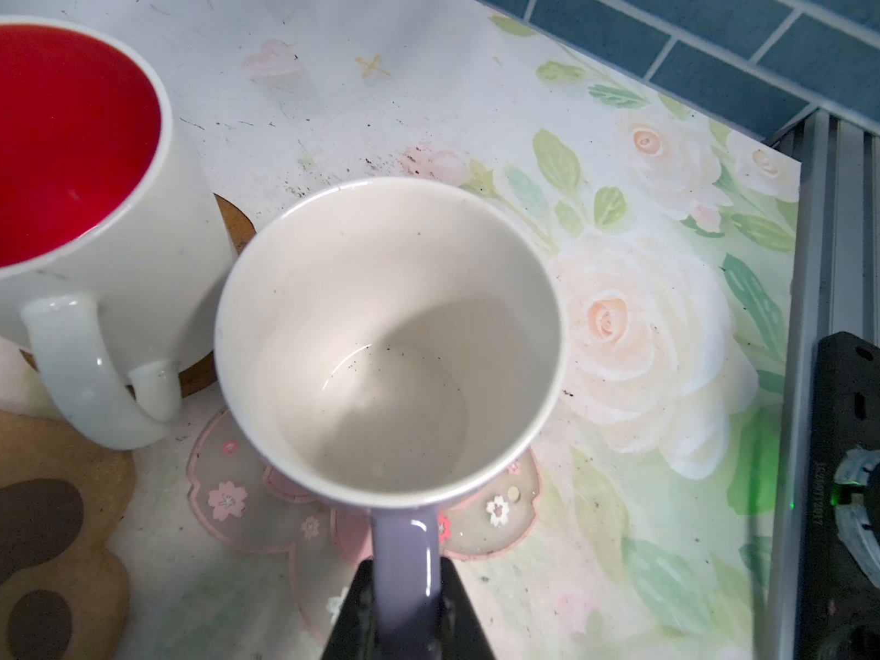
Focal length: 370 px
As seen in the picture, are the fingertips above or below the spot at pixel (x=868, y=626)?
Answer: above
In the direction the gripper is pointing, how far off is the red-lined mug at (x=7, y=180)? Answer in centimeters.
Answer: roughly 8.7 cm
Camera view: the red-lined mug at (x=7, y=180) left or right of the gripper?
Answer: left
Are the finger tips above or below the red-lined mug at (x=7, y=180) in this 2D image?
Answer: below
